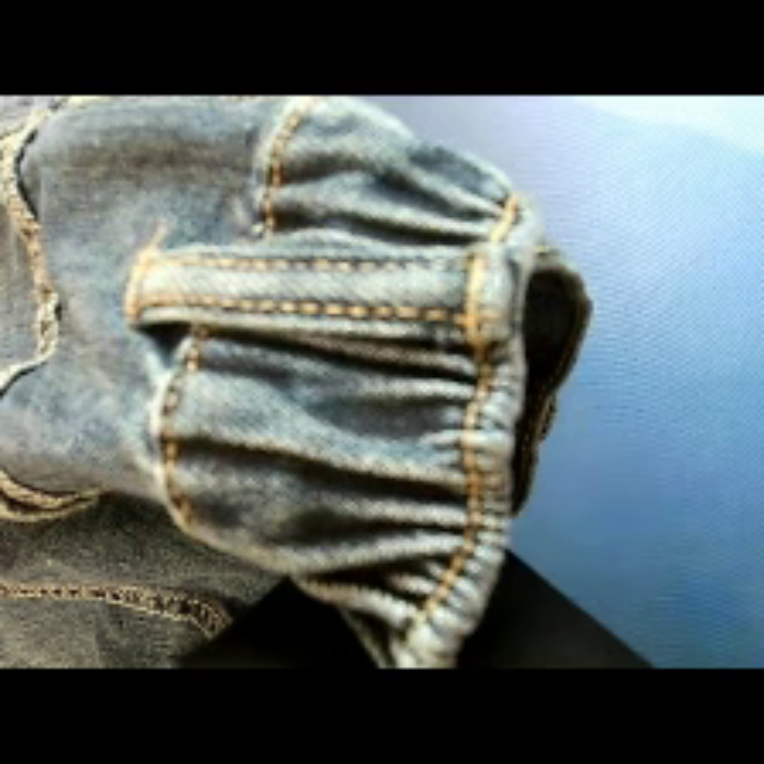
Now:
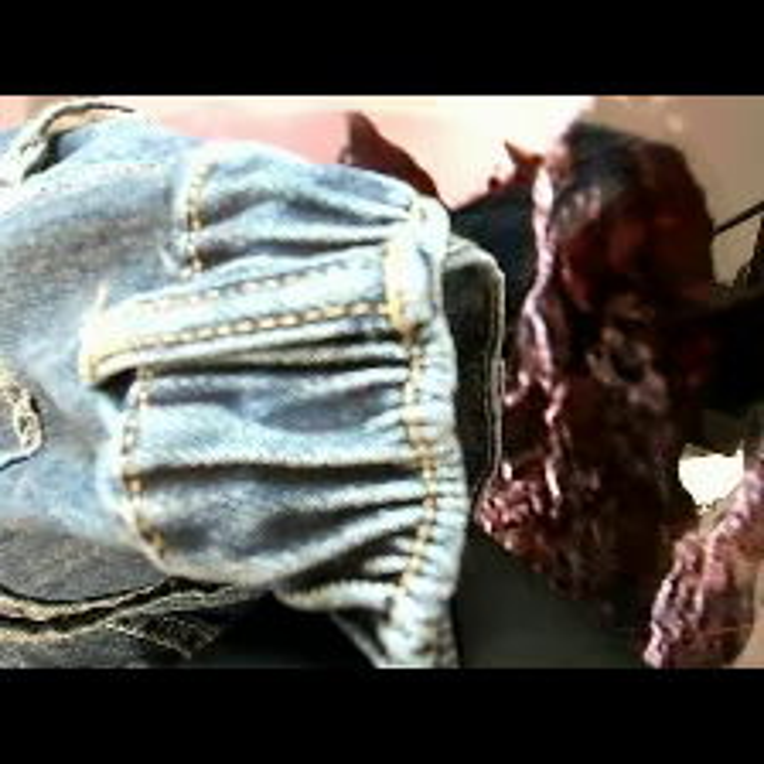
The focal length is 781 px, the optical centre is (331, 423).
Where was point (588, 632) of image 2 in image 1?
on the gripper
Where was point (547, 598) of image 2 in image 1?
on the gripper
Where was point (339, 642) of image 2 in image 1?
on the gripper
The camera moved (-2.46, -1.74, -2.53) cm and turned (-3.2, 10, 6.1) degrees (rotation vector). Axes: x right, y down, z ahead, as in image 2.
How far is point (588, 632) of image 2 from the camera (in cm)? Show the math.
Match in image 1: it moves with the camera, so can't triangulate
Estimated depth ~ 10.9 cm
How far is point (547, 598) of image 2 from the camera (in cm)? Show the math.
Match in image 1: it moves with the camera, so can't triangulate
Estimated depth ~ 11.9 cm
